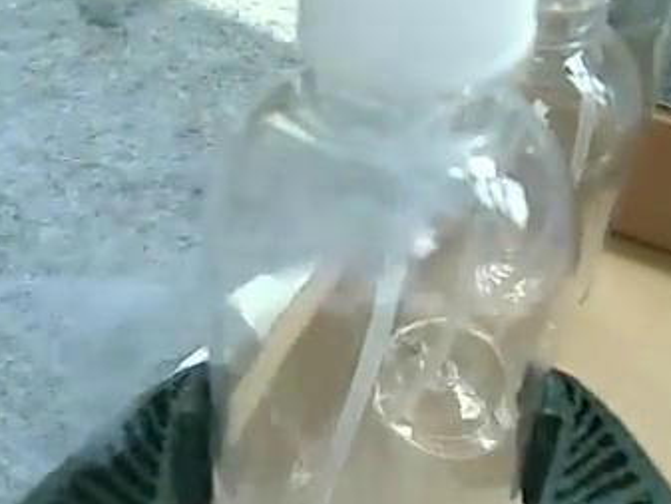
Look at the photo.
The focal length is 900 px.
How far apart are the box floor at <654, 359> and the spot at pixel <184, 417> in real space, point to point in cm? It comes to 13.0 centimetres.
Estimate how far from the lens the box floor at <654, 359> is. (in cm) 20.7 centimetres from the camera.
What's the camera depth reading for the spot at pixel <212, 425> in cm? Approximately 12.3 centimetres.
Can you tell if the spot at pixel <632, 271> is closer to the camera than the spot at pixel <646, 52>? no
